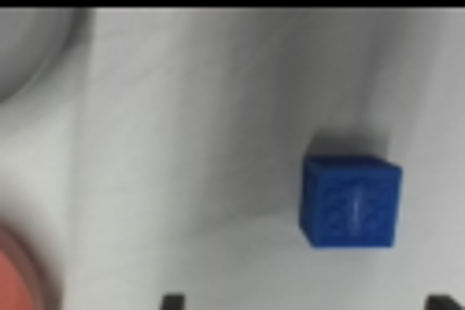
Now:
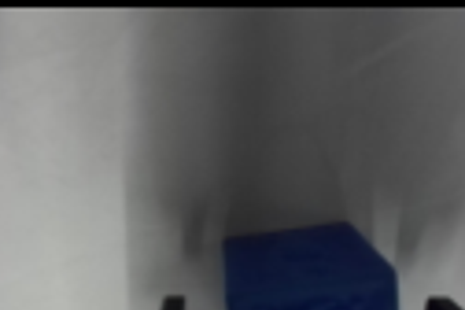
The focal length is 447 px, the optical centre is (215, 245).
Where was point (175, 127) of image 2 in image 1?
[285, 88]
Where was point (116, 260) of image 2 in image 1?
[237, 158]
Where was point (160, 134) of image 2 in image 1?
[276, 91]
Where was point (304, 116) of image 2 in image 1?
[352, 92]
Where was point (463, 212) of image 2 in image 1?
[427, 156]
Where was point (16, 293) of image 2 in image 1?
[177, 171]
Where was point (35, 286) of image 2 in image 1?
[188, 167]
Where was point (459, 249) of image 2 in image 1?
[422, 177]
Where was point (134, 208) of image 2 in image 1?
[254, 130]
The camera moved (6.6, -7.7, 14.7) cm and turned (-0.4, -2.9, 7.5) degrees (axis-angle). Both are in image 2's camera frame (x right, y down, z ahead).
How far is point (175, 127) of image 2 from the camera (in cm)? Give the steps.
Match in image 1: (285, 88)
Lens distortion: small
With the camera's turn undone = (285, 88) rotated by (0.4, 2.9, -7.5) degrees = (287, 74)
Disparity in x = 287 − 175 = 112 px
Pixels from centre = 287 − 215 = 72 px
Depth = (focal length × move right − pixels from centre × move ahead) ÷ disparity = (447 × 6.6 − 72 × 14.7) ÷ 112 = (2950.2 − 1058.4) ÷ 112 = 1891.8 ÷ 112 = 16.9 cm
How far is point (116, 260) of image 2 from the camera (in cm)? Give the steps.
Match in image 1: (237, 158)
Lens distortion: small
With the camera's turn undone = (237, 158) rotated by (0.4, 2.9, -7.5) degrees = (248, 151)
Disparity in x = 248 − 116 = 132 px
Pixels from centre = 248 − 215 = 33 px
Depth = (focal length × move right − pixels from centre × move ahead) ÷ disparity = (447 × 6.6 − 33 × 14.7) ÷ 132 = (2950.2 − 485.1) ÷ 132 = 2465.1 ÷ 132 = 18.7 cm
